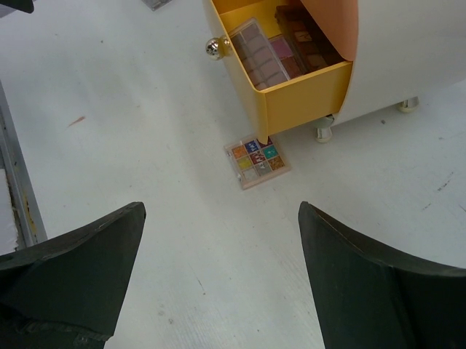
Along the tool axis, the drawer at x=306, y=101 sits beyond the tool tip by 5.4 inches.
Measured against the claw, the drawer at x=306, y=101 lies right.
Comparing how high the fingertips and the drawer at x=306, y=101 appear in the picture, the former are lower.
